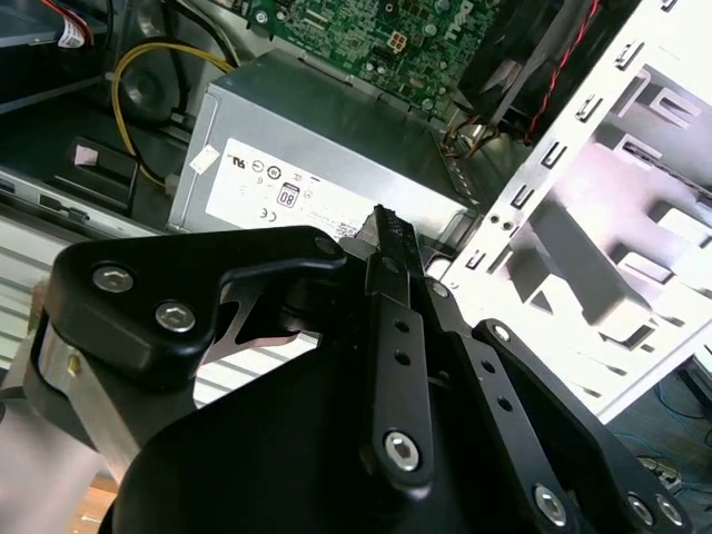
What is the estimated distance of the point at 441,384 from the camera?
96 millimetres

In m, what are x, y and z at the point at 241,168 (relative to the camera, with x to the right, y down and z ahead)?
(-0.054, -0.045, 0.210)

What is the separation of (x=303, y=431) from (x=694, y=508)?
2740mm

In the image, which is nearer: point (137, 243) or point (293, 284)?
point (137, 243)

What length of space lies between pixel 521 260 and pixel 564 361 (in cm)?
15.1

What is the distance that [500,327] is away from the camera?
0.393ft

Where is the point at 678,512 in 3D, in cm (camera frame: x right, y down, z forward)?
(5.9, 4.6, 8.0)

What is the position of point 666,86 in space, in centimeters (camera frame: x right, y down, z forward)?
(23.1, -13.1, 32.3)

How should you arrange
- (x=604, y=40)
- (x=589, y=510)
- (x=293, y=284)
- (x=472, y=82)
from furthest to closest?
(x=472, y=82)
(x=604, y=40)
(x=293, y=284)
(x=589, y=510)

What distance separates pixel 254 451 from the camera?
6.4 centimetres

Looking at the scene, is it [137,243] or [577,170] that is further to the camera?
[577,170]

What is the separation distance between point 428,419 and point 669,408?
2020 mm

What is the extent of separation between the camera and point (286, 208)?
22.0cm

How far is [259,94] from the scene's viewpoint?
0.687 ft

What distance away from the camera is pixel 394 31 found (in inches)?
11.68

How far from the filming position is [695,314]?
43.9 cm

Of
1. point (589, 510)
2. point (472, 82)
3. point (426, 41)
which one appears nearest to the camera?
point (589, 510)

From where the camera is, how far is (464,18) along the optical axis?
11.63 inches

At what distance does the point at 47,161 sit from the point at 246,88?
4.82 inches

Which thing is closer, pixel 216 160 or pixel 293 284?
pixel 293 284

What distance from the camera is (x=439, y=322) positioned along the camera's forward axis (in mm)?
109

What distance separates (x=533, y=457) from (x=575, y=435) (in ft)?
0.084

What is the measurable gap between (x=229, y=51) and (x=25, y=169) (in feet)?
0.510
